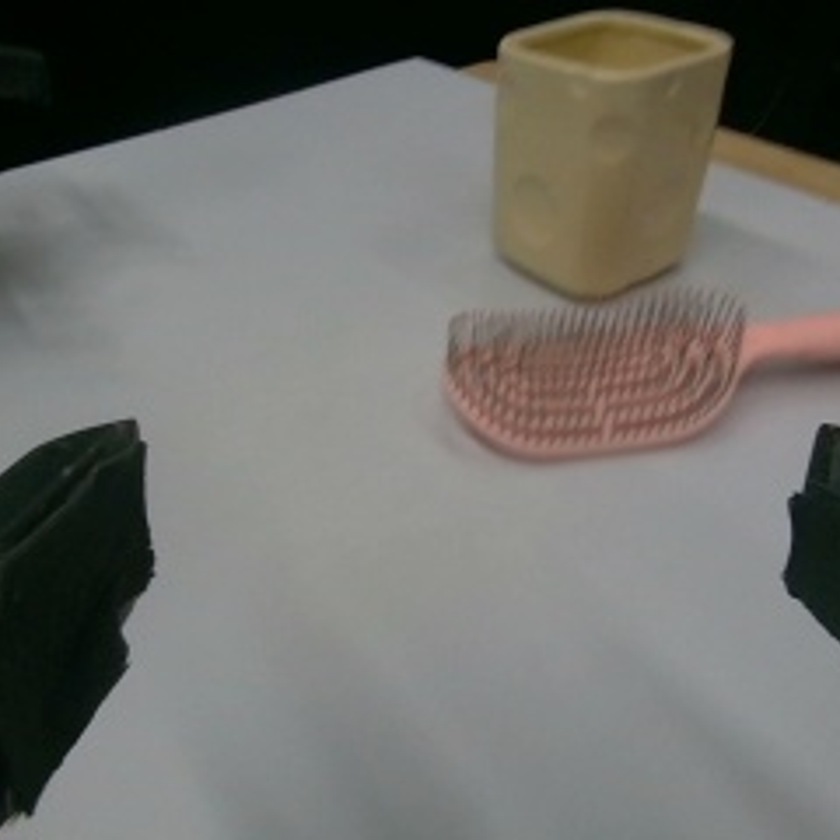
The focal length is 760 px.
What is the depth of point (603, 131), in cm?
31.3
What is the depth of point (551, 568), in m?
0.254
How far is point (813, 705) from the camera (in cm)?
21.3
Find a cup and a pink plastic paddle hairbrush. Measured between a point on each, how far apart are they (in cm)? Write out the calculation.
Cup: at (610, 82), depth ≈ 29.9 cm
Pink plastic paddle hairbrush: at (586, 379), depth ≈ 31.2 cm
Gap across the image ≈ 11.7 cm
Depth gap = 31.2 − 29.9 = 1.3 cm
Distance = √(gap across the image² + depth gap²) = √(11.7² + 1.3²) = 11.8 cm
